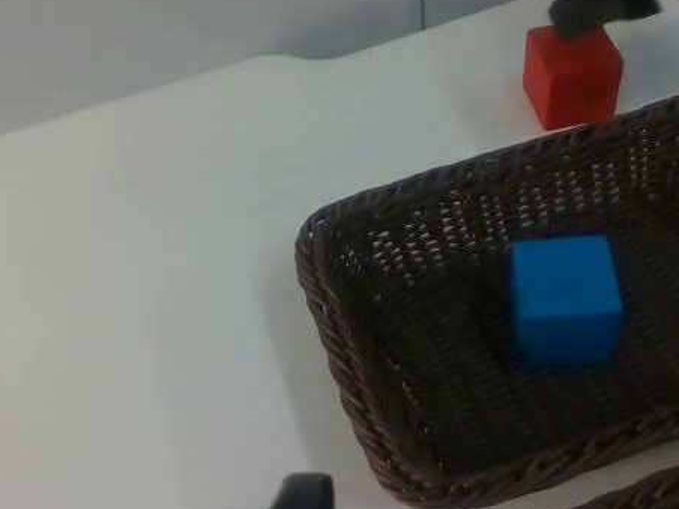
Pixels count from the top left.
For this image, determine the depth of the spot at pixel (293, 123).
0.657 m
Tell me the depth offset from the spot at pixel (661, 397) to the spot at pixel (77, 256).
0.121 m
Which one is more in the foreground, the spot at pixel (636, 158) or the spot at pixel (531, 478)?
the spot at pixel (531, 478)
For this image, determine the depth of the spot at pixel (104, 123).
0.676 m
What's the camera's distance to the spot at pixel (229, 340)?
0.548 m
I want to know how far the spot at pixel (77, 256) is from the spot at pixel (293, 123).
0.175 m
